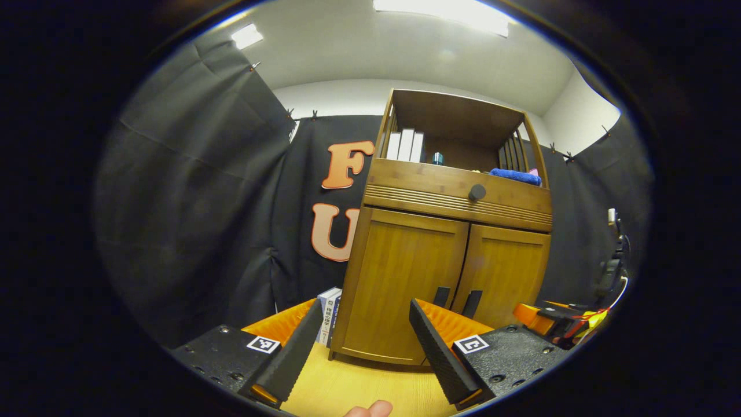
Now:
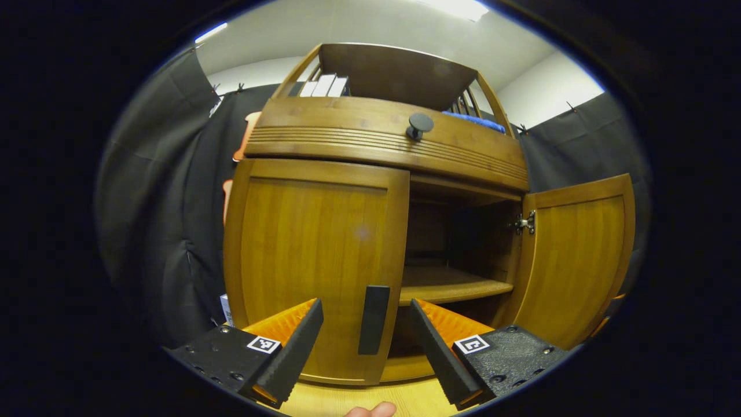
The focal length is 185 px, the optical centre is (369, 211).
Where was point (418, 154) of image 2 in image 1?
[475, 211]
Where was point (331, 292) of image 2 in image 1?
[414, 293]
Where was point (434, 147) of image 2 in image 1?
[485, 205]
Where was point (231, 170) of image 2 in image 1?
[320, 194]
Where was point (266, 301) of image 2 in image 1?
[370, 297]
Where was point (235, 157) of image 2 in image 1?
[324, 184]
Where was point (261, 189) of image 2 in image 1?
[379, 229]
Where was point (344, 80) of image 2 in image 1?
[421, 136]
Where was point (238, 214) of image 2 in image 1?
[361, 243]
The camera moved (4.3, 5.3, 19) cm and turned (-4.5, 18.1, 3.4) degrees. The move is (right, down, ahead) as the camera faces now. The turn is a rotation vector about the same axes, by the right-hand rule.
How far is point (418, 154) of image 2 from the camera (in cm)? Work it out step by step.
In image 1: (475, 211)
Lens distortion: too large to triangulate
Estimated depth ≈ 26.0 cm
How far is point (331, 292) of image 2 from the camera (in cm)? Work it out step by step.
In image 1: (414, 293)
Lens distortion: too large to triangulate
Estimated depth ≈ 23.2 cm
